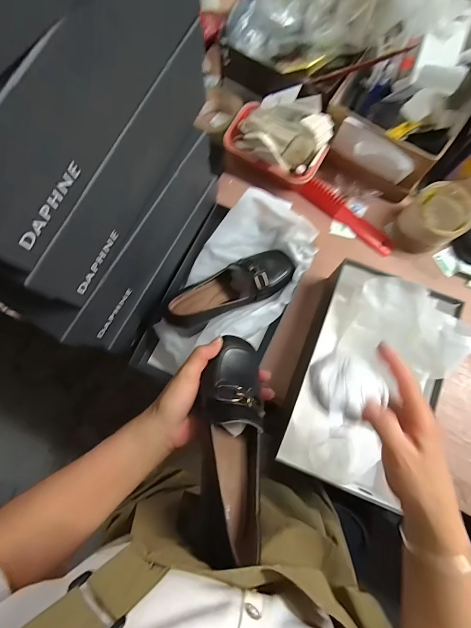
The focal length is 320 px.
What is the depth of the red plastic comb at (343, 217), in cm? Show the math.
Opposite edges: (303, 185), (391, 250)
Physical size ~ 19.4 cm
Size in pixels = sqrt((391 - 303)**2 + (250 - 185)**2) = 109 px
Depth = focal length * physical size / size in pixels = 320 * 19.4 / 109 = 57.0 cm
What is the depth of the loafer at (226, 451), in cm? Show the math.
Opposite edges: (225, 336), (219, 568)
Physical size ~ 24.1 cm
Size in pixels = sqrt((225 - 219)**2 + (568 - 336)**2) = 232 px
Depth = focal length * physical size / size in pixels = 320 * 24.1 / 232 = 33.2 cm
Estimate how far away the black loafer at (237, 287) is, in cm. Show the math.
Opposite edges: (166, 321), (292, 260)
Physical size ~ 22.1 cm
Size in pixels = sqrt((292 - 166)**2 + (321 - 260)**2) = 140 px
Depth = focal length * physical size / size in pixels = 320 * 22.1 / 140 = 50.5 cm
